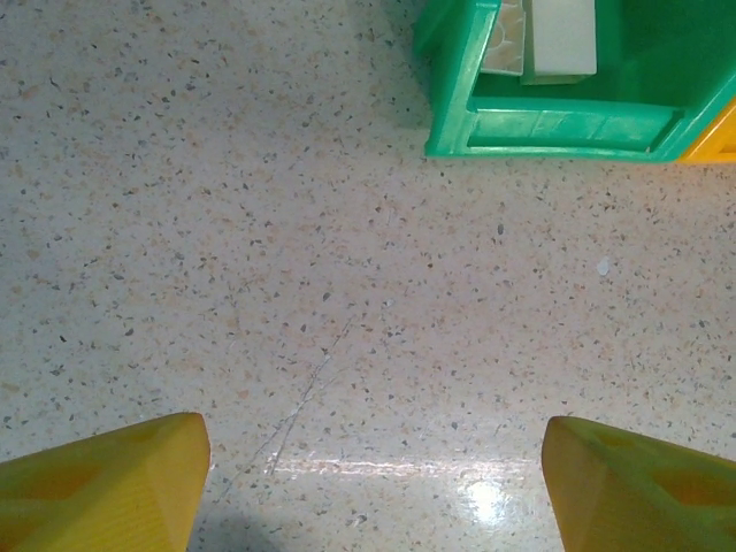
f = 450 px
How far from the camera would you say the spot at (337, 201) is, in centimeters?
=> 21.5 centimeters
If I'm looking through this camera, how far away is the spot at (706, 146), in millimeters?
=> 201 millimeters
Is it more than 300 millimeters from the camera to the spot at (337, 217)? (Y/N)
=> N
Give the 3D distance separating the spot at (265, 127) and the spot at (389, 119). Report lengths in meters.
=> 0.059 meters
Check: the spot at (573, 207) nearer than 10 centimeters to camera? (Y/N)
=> N
